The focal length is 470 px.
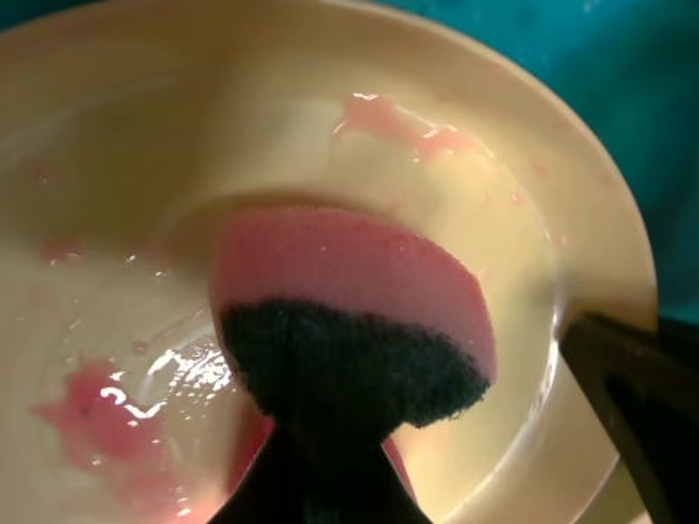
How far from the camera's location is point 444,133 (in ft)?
0.320

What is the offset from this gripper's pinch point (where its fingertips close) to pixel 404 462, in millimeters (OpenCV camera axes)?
(22, 21, 36)

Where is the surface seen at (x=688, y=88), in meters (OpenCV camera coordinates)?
(0.077, -0.040, 0.112)

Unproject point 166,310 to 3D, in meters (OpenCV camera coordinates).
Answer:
(-0.039, 0.010, 0.099)

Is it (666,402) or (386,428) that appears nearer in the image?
(386,428)

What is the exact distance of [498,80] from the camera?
0.095m

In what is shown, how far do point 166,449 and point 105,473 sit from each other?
0.015 m

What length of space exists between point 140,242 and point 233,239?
1.9cm

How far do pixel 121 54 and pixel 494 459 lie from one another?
0.450 ft

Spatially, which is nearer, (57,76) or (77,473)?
(57,76)

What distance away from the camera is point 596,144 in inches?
4.32

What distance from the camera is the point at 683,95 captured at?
11.2 cm

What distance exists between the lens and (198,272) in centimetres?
9.6

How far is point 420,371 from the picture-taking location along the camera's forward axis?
78 mm

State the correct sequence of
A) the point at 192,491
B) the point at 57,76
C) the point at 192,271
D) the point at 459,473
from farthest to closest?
1. the point at 459,473
2. the point at 192,491
3. the point at 192,271
4. the point at 57,76

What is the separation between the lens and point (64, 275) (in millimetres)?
90

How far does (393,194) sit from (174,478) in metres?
0.087

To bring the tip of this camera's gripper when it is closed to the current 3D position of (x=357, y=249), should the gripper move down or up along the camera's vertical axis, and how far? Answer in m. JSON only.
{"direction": "up", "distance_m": 0.036}

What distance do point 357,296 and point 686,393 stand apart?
71 mm

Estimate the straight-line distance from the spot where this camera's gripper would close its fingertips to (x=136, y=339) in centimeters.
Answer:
4.3

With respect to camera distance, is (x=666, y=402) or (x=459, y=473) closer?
(x=666, y=402)

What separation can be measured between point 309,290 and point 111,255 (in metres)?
0.043

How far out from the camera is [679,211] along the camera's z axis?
127mm

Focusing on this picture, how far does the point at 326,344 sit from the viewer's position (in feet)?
0.252

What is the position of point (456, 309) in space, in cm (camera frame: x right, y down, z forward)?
(1.9, 0.9, 8.6)

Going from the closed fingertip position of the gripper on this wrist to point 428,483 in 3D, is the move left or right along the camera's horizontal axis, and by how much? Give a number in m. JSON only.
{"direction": "right", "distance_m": 0.029}

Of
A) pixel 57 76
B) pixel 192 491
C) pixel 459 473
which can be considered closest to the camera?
pixel 57 76
